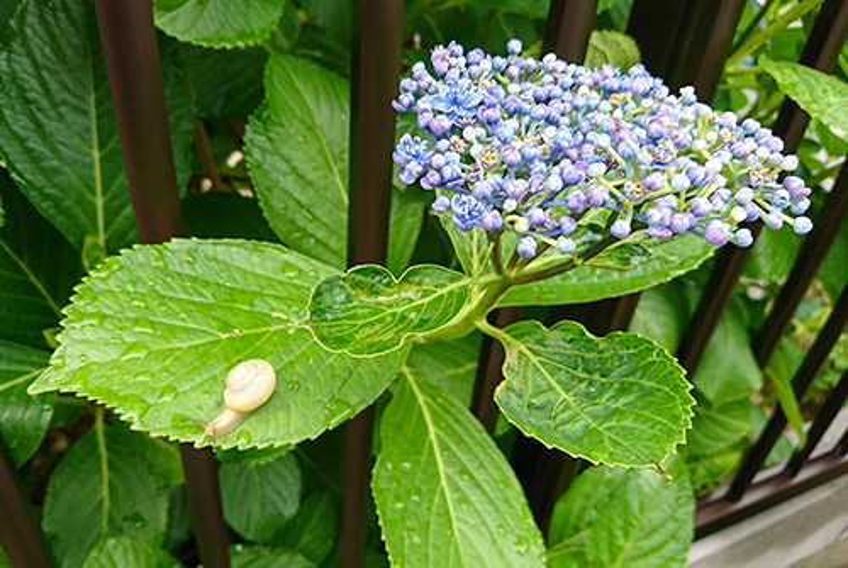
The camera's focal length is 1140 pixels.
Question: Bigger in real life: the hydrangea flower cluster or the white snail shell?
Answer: The hydrangea flower cluster is physically larger.

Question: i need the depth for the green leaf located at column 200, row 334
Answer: Roughly 370 millimeters from the viewpoint.

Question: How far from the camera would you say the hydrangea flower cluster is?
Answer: Depth: 331 millimeters.

